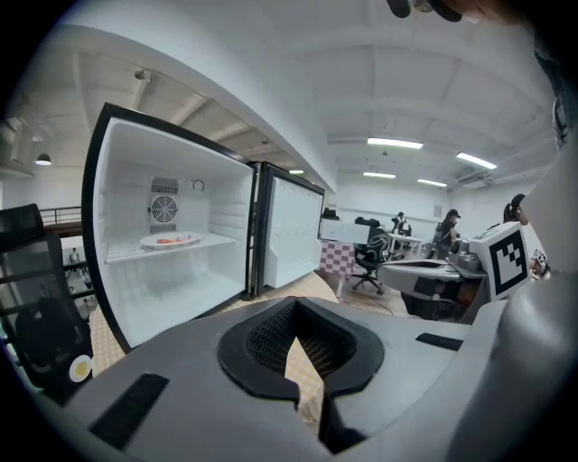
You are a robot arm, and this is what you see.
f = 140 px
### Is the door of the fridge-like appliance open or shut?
Wide open

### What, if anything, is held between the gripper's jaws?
The gripper isn't holding anything.

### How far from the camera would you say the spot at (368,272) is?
It's roughly 2.01 metres from the lens.

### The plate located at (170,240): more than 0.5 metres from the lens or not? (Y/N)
N.

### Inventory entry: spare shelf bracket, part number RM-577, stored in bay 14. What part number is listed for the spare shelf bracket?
The part number listed is RM-577.

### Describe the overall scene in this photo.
A wrist-camera view shows a gripper in front of a small white-lined cabinet with a black frame, with a dish on its shelf. Behind it is a bright, white-walled workspace with ceiling lights, office chairs and several people. A piece of equipment with a black-and-white square marker is on the right.

